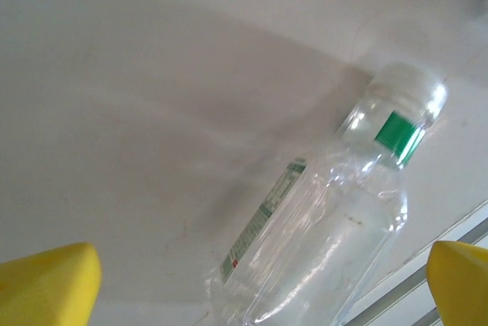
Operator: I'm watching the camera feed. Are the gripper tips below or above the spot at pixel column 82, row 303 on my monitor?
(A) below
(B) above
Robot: B
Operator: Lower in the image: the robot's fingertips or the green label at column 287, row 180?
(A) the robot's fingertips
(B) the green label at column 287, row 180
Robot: A
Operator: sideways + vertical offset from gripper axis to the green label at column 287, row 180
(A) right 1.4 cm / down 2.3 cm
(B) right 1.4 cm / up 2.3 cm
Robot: A
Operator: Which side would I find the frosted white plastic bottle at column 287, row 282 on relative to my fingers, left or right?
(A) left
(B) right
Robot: B
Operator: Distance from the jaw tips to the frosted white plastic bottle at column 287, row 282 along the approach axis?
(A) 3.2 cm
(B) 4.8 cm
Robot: B
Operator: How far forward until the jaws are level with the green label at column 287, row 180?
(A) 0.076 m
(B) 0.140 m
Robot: A
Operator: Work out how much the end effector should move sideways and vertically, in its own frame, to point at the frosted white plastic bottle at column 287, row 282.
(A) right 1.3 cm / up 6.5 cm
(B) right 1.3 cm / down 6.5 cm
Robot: B
